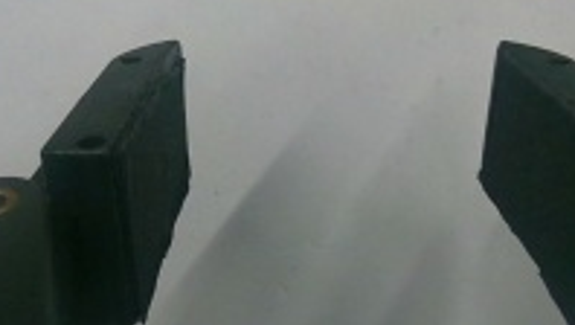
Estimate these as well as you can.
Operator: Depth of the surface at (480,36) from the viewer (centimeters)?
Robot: ~14 centimeters
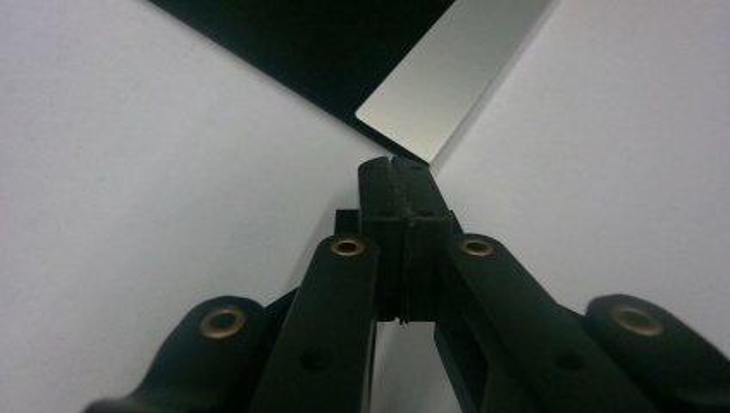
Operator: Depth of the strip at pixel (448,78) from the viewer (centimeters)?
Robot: ~13 centimeters
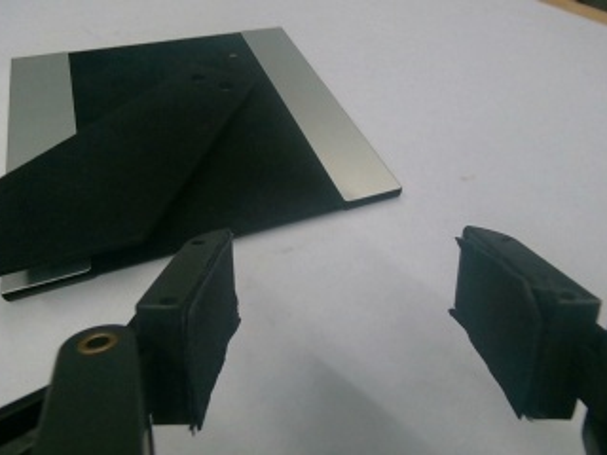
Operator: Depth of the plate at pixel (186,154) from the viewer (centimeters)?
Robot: ~18 centimeters
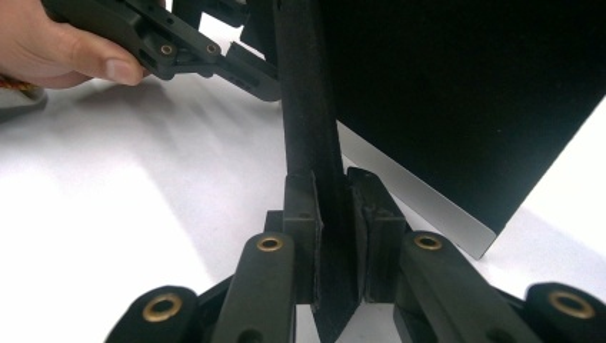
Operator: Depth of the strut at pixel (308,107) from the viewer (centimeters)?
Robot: ~9 centimeters
